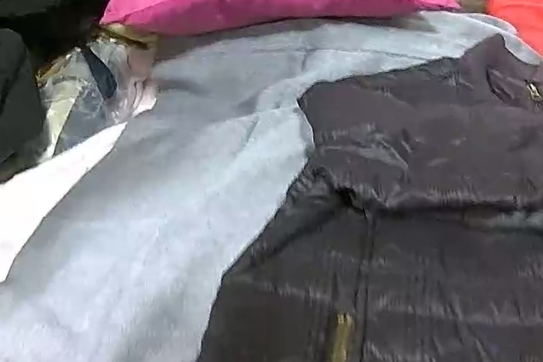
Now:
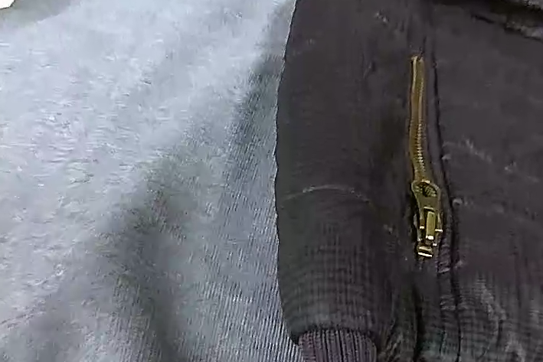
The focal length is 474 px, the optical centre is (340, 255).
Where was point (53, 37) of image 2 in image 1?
[38, 327]
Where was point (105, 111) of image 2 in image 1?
out of view
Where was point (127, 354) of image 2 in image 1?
out of view
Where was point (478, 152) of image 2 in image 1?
out of view
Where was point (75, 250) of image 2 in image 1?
out of view
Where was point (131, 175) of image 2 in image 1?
out of view
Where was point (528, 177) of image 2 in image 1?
out of view
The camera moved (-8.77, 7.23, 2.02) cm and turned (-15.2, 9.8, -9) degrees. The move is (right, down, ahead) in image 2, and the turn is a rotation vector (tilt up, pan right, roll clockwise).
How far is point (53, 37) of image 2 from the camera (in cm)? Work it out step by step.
Match in image 1: (38, 327)
Lens distortion: too large to triangulate
Depth by eye ≈ 22.1 cm
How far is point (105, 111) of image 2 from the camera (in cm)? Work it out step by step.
Match in image 1: out of view, so can't triangulate
Depth by eye ≈ 19.4 cm
